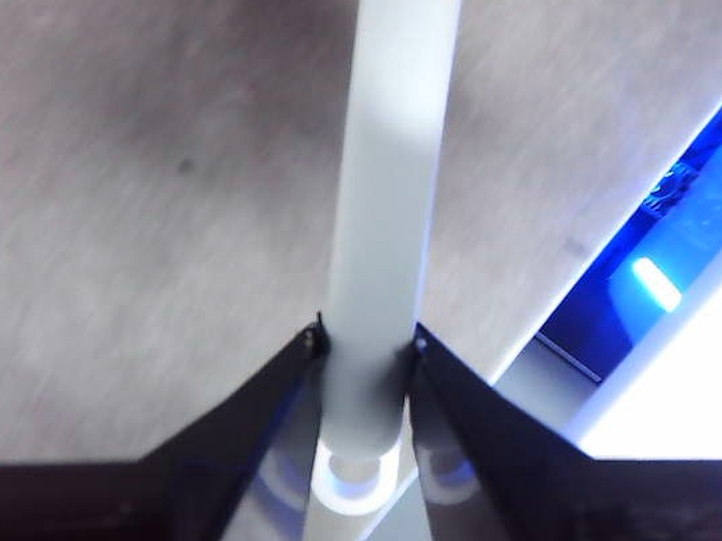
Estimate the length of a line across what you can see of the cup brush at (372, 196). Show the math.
Physical size ≈ 1.7 cm
Edge pixels: (338, 192), (431, 205)
Apparent size = √((431 - 338)² + (205 - 192)²) = 94 px
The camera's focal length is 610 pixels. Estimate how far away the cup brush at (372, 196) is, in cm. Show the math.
Depth = focal length · physical size / apparent size = 610 · 1.7 / 94 = 11.0 cm
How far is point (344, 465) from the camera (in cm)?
12.8
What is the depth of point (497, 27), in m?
0.221
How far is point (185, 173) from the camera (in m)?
0.249
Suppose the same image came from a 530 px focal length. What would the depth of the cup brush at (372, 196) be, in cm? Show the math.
Depth = focal length · physical size / apparent size = 530 · 1.7 / 94 = 9.6 cm
